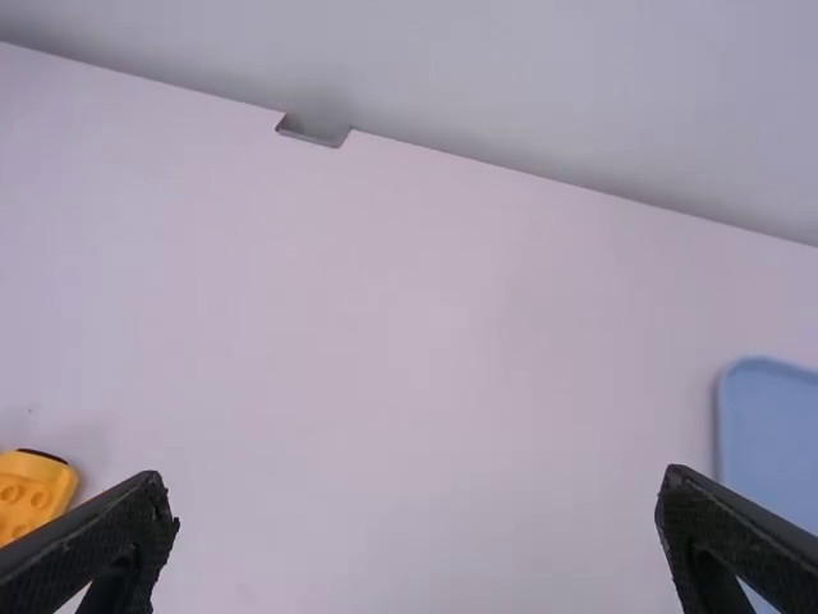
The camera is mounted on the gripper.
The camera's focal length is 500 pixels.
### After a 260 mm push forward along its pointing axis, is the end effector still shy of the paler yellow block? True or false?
false

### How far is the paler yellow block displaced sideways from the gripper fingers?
Relative to the jaws, the side-to-side position of the paler yellow block is 195 mm to the left.

